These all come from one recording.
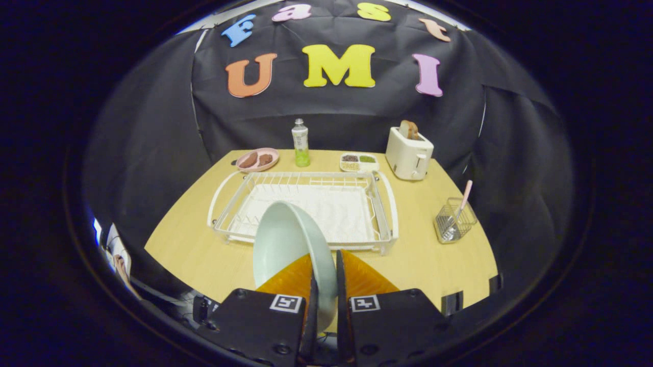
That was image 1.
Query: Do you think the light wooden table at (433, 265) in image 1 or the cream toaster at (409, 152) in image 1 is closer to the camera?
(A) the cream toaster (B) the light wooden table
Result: (B)
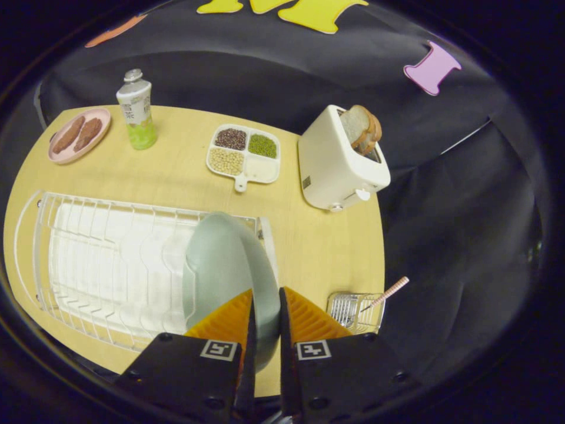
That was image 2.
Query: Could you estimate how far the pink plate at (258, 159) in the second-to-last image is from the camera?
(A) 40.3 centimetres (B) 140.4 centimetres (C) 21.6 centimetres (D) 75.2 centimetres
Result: (D)
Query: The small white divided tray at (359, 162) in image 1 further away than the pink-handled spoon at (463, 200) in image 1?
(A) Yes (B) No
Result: (A)
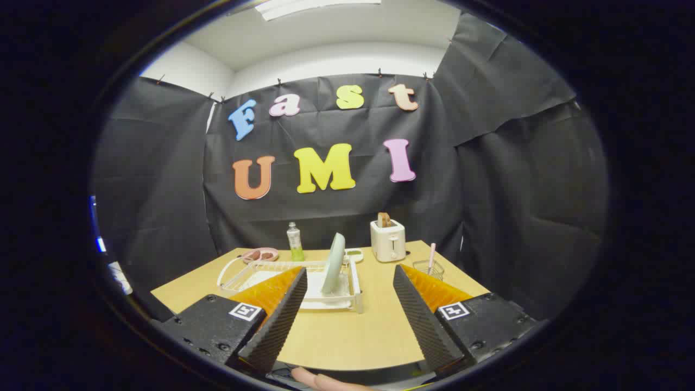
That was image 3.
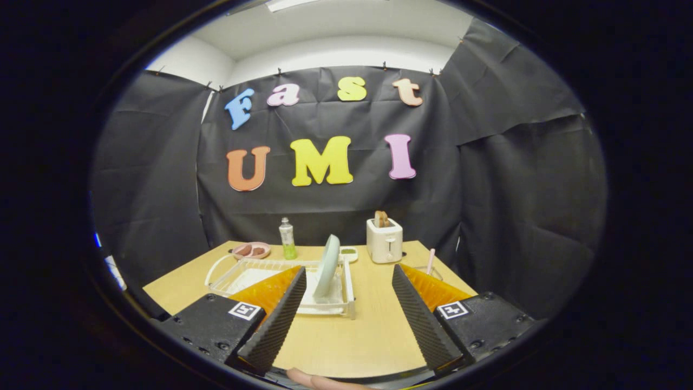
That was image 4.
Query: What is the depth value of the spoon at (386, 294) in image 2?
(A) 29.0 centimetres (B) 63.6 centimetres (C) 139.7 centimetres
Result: (A)
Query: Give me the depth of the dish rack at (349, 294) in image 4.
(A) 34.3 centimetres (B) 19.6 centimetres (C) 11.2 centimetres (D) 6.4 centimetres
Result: (A)
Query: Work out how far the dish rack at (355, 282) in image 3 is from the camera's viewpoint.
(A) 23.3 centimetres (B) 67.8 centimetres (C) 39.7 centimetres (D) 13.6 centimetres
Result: (C)
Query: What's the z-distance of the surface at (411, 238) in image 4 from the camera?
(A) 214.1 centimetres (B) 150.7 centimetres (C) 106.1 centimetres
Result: (C)
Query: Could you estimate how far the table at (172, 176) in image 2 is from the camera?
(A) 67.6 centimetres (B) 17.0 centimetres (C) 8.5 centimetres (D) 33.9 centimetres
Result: (D)
